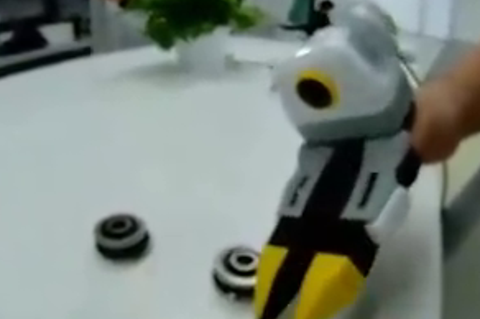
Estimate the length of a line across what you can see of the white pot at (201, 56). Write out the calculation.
True span ≈ 13.8 cm
Opposite edges: (176, 51), (227, 51)
Span in the image = 227 - 176 = 51 px
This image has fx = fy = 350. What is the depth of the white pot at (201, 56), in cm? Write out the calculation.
Distance = focal length × true span / span in the image = 350 × 13.8 / 51 = 94.7 cm
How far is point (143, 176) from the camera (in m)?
0.373
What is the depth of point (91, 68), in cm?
100.8
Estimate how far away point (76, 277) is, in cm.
23.2
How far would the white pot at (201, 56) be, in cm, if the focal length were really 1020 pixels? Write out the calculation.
Distance = focal length × true span / span in the image = 1020 × 13.8 / 51 = 276.0 cm
